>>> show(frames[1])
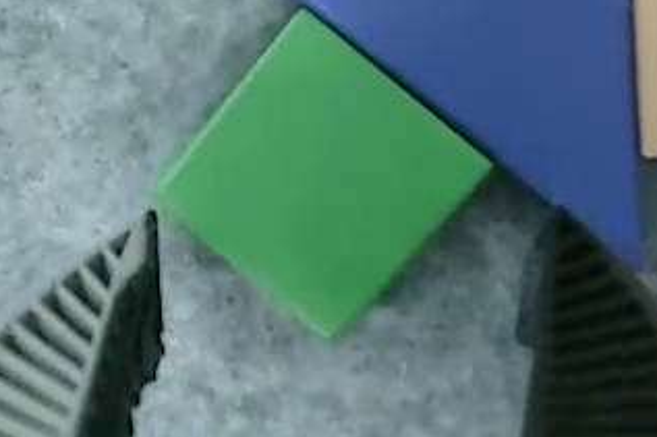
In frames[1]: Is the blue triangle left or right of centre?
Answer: right
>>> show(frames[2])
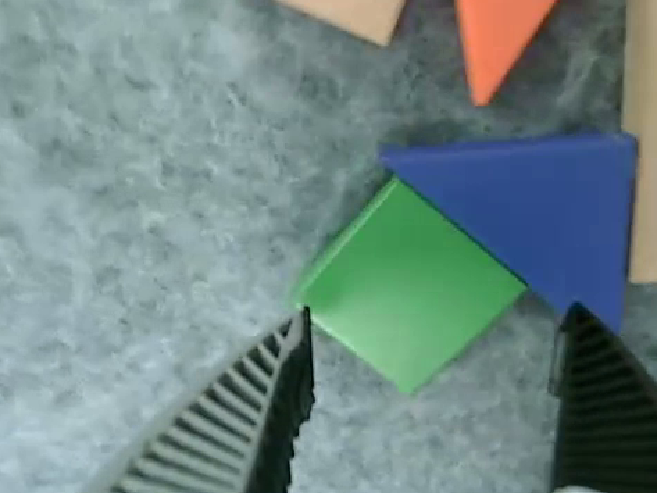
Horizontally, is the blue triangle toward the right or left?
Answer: right
